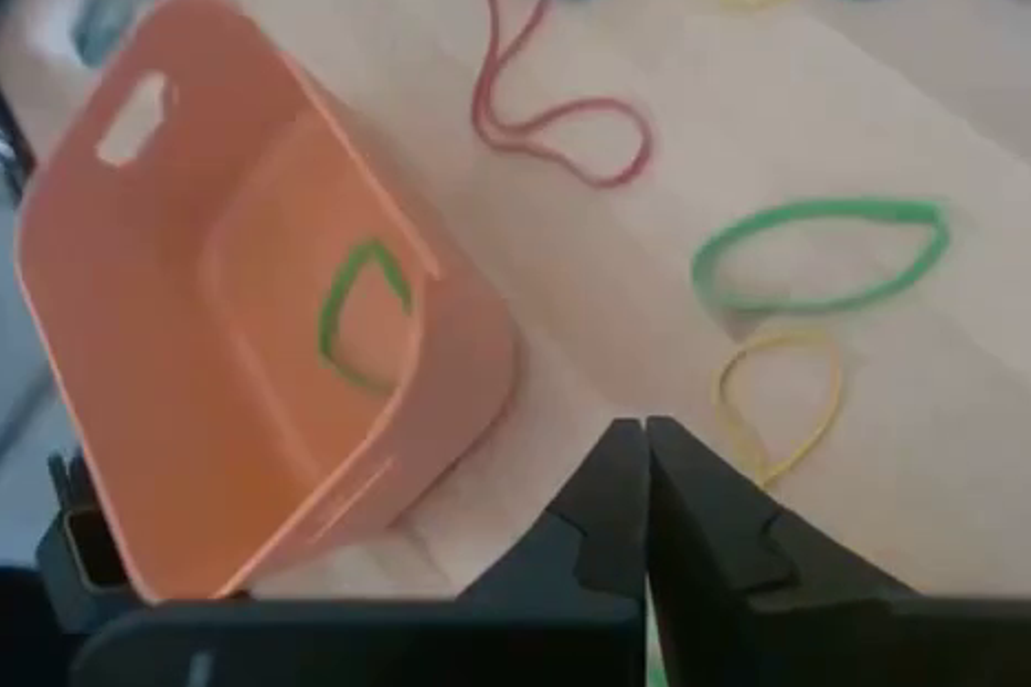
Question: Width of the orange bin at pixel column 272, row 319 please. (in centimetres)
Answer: About 14.5cm

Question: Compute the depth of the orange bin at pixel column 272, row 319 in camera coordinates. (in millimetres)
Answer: About 327mm

